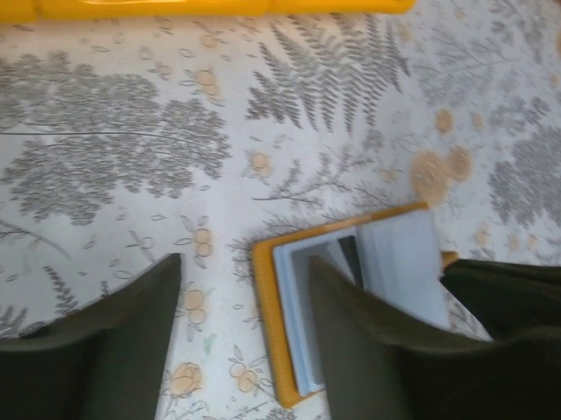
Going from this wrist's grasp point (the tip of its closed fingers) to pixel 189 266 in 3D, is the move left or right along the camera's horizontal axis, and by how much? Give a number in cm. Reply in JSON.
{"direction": "left", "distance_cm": 3.8}

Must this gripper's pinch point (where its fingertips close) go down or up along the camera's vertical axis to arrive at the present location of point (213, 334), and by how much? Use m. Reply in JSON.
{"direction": "down", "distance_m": 0.052}

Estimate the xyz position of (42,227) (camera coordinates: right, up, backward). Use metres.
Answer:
(-0.117, -0.008, -0.176)

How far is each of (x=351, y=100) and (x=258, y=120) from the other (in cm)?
8.0

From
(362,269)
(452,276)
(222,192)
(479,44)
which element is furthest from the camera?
(479,44)

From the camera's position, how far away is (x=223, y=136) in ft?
0.75

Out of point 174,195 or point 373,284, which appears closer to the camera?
point 174,195

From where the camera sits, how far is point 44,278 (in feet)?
0.57

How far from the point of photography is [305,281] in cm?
23.5

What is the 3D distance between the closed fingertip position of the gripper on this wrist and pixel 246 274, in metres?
0.08

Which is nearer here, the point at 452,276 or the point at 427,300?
the point at 452,276

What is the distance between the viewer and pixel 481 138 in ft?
1.16

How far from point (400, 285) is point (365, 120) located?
12.2 centimetres

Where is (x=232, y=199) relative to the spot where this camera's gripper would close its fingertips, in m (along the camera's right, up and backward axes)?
(-0.015, 0.026, -0.079)

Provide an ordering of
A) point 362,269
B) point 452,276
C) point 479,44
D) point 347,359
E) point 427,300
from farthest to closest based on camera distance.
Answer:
1. point 479,44
2. point 427,300
3. point 362,269
4. point 452,276
5. point 347,359

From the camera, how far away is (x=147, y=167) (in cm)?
20.4

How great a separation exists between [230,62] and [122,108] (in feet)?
0.24

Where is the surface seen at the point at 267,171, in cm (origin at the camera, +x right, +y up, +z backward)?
(-0.9, 2.4, -24.1)

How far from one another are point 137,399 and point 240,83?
0.20 meters

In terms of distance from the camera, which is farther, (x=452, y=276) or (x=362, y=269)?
(x=362, y=269)

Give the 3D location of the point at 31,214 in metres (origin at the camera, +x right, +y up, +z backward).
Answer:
(-0.121, -0.002, -0.174)

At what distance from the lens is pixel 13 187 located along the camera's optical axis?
0.17 metres

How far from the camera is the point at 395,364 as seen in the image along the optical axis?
2.50 inches

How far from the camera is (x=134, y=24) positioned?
0.677 feet

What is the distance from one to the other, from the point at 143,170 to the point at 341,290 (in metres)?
0.14

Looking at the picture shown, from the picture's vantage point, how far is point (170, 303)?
126mm

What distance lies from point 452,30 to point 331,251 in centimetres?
24.3
